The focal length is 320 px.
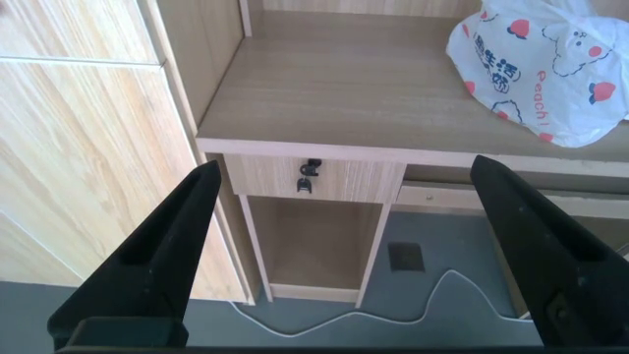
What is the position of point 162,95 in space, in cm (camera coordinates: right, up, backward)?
(-19.9, 11.8, -41.8)

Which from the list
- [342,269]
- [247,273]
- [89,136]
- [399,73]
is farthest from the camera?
[342,269]

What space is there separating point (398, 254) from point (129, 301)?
3.618 ft

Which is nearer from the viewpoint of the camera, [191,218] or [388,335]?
[191,218]

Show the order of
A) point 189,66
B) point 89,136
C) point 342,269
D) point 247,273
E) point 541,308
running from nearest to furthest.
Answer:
point 541,308 < point 189,66 < point 89,136 < point 247,273 < point 342,269

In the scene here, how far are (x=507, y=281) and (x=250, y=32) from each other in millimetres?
1057

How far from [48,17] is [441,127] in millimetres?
512

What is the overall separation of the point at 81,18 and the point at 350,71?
1.287ft

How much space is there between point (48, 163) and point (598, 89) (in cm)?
82.6

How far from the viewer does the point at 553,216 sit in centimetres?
9.2

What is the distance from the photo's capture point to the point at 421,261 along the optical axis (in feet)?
3.580

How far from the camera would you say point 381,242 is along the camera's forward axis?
1136 mm

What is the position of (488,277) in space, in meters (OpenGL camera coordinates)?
(0.569, -0.299, -1.059)

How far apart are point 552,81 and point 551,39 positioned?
4.9 centimetres

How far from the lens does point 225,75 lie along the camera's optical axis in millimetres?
562

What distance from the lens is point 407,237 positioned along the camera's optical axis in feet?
3.760

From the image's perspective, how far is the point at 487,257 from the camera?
1.104m

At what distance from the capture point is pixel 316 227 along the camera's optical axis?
3.453 feet

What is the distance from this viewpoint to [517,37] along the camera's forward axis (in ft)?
1.384

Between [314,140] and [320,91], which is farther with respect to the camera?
[320,91]

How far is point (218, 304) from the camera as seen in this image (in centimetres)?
101.5

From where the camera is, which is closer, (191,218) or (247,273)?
(191,218)

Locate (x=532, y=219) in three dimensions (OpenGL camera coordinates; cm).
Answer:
(6.3, -1.0, -9.4)
